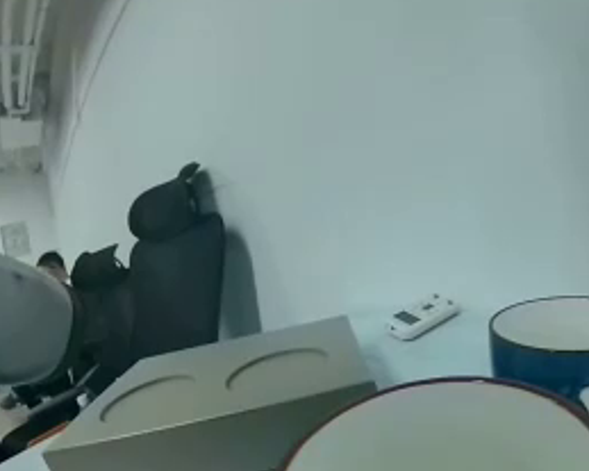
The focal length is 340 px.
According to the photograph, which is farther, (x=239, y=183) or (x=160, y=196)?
(x=160, y=196)

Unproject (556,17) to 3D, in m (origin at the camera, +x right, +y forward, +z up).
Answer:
(0.271, 0.318, 0.287)

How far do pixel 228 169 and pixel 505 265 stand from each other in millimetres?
705

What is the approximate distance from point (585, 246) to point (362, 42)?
466 mm

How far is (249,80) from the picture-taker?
0.813 m

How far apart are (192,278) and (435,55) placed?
73.2cm

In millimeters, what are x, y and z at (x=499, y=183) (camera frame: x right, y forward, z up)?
(250, 394, 79)

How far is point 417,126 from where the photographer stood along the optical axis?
487 millimetres

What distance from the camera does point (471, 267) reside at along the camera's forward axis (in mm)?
435

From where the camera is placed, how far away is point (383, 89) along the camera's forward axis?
0.530m

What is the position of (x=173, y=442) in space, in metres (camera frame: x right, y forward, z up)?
(-0.089, 0.214, -0.127)

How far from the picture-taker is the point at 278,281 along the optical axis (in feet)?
2.661

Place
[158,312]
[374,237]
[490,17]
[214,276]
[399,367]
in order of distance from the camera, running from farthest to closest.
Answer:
[158,312] > [214,276] > [374,237] > [490,17] > [399,367]

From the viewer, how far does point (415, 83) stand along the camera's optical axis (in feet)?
1.589

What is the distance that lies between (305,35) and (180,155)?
0.596 metres

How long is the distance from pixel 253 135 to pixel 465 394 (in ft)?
2.591

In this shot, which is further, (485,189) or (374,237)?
(374,237)

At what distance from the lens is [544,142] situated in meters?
0.343

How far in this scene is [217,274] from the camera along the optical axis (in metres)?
0.854

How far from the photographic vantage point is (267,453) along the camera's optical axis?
20.4cm

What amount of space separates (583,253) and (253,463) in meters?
0.404

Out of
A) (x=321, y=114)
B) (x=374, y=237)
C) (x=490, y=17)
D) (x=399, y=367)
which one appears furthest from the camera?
(x=321, y=114)
